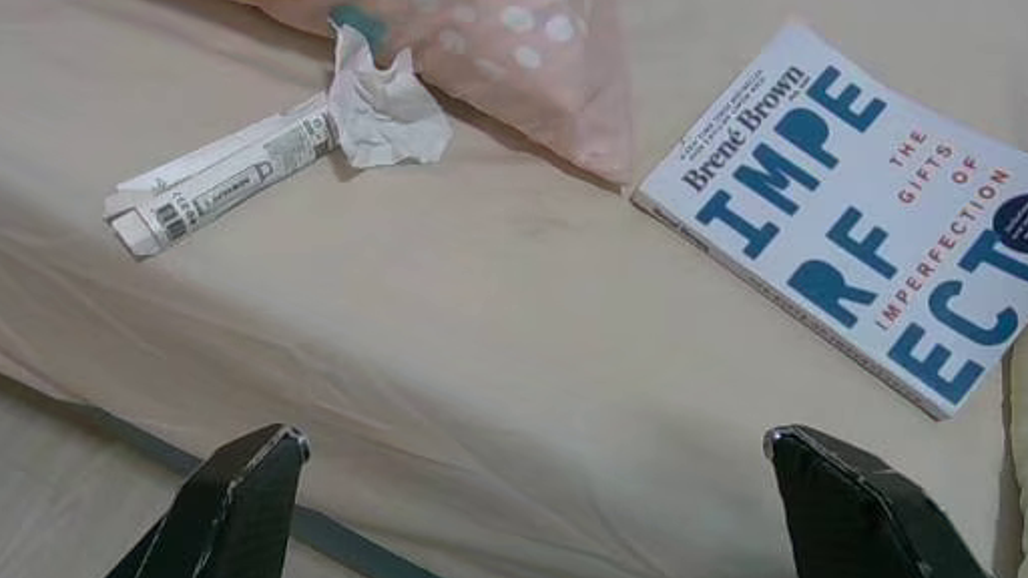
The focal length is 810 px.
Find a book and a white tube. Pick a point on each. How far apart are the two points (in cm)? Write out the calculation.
Book: at (898, 229), depth ≈ 44.8 cm
White tube: at (260, 155), depth ≈ 42.8 cm
Offset across the image ≈ 35.0 cm
Depth offset = 44.8 - 42.8 = 2.0 cm
Distance = sqrt(offset across the image^2 + depth offset^2) = sqrt(35.0^2 + 2.0^2) = 35.1 cm
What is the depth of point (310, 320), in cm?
40.2
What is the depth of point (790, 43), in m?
0.48
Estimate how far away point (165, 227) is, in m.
0.41
